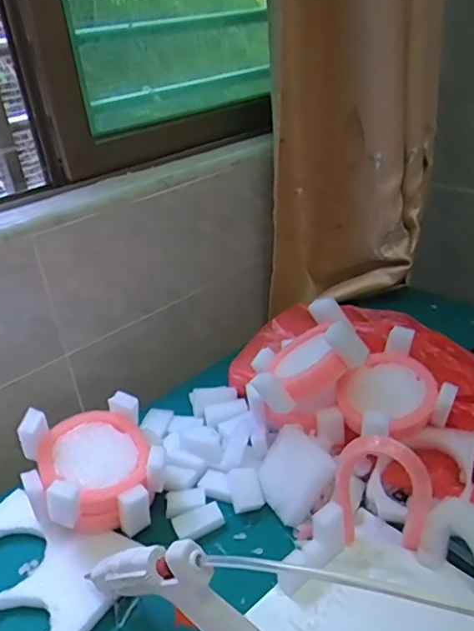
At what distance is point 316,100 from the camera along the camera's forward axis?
2.857 ft

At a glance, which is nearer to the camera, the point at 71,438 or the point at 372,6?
the point at 71,438

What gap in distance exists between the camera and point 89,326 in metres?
0.807

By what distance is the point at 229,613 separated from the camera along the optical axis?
423 mm

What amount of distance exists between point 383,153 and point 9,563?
0.687 metres

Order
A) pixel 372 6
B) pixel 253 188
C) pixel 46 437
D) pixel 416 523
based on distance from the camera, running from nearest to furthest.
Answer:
1. pixel 416 523
2. pixel 46 437
3. pixel 372 6
4. pixel 253 188

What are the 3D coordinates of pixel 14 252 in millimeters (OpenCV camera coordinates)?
(-266, -74, 706)

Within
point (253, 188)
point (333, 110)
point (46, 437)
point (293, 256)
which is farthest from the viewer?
point (293, 256)

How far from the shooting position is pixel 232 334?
987 millimetres

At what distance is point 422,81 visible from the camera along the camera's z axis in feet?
2.597

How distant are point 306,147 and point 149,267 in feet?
1.066

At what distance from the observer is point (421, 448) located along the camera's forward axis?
564mm

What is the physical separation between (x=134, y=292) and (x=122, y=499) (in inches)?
14.90

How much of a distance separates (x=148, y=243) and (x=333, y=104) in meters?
0.333

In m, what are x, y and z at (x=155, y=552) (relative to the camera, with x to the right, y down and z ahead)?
(-0.062, 0.179, 0.427)

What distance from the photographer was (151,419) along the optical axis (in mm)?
690

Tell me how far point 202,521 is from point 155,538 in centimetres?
4.7

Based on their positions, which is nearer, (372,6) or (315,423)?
(315,423)

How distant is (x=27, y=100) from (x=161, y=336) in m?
0.367

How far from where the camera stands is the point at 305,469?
552 millimetres

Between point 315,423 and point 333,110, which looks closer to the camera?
point 315,423

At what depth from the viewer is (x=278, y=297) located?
113.7cm

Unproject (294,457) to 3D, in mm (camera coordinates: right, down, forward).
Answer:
(57, 140, 561)
